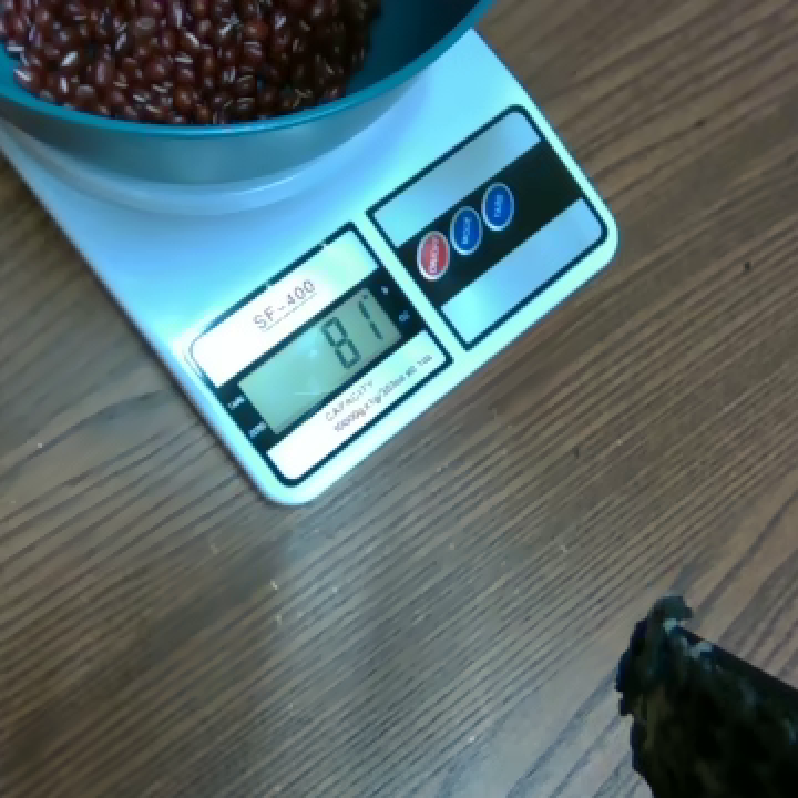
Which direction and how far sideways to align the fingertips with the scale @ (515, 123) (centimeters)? right 7.4 centimetres
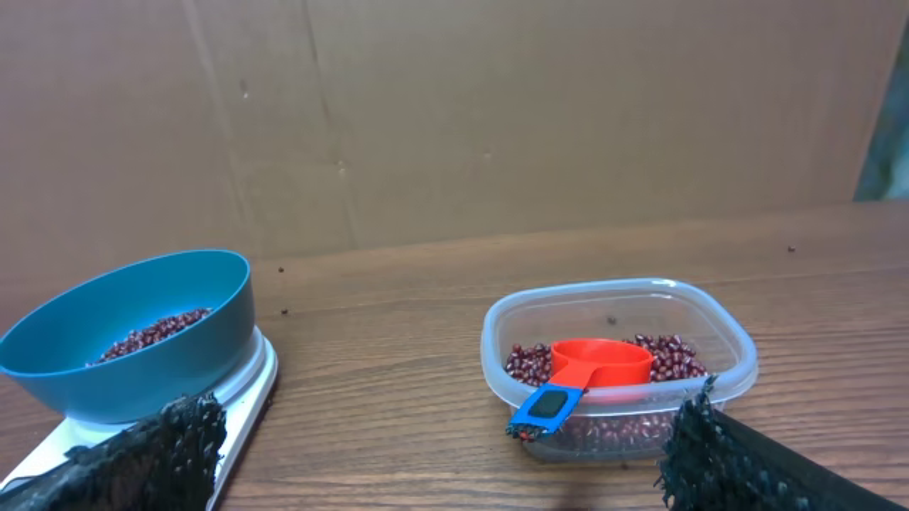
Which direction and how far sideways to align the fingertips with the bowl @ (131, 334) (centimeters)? left 28.0 centimetres
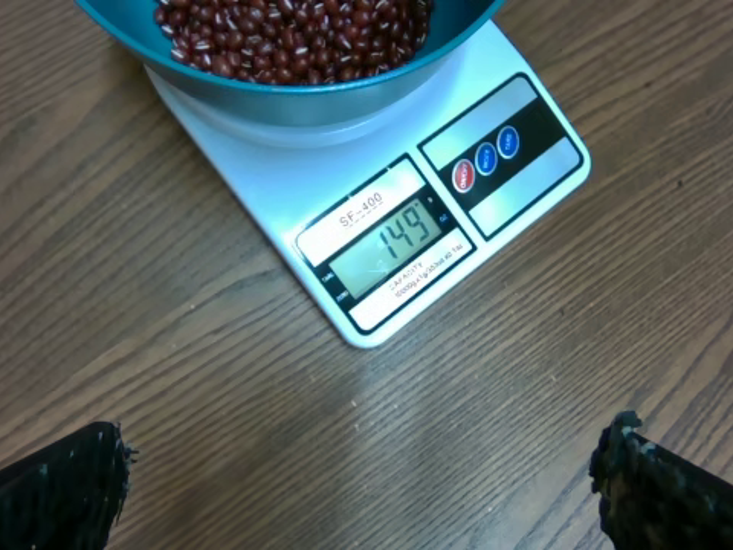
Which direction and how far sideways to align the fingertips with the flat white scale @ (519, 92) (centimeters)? right 7.4 centimetres
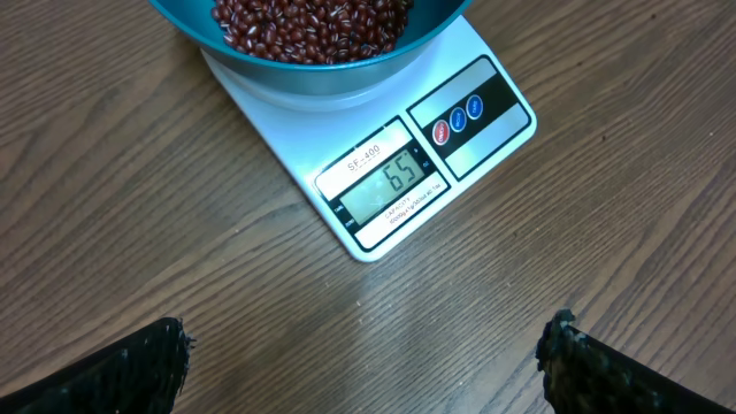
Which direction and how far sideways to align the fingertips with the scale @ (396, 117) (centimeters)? right 1.6 centimetres
